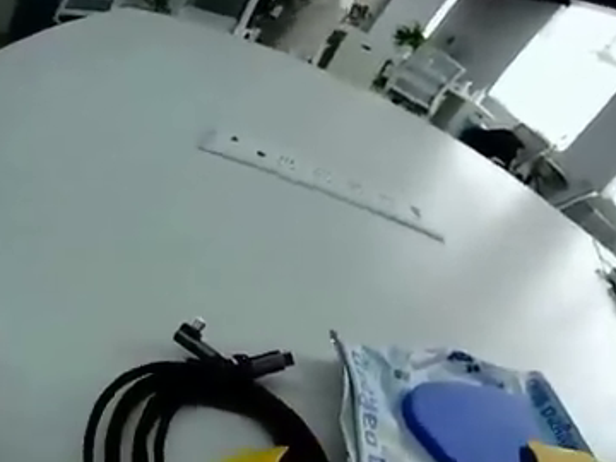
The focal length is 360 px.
The camera depth at point (445, 194) is 54cm.
The camera is separated from point (483, 79) by 393cm.
Measured from the camera, point (580, 384) is 30cm away.
The distance from the camera to point (493, 59) is 386cm.
Between point (596, 161) and point (598, 373), the greater distance from the camera belongs to point (596, 161).
The distance between the lens and point (541, 57) is 314cm.
A string stretched from point (483, 79) to point (445, 194) would measure 433cm.
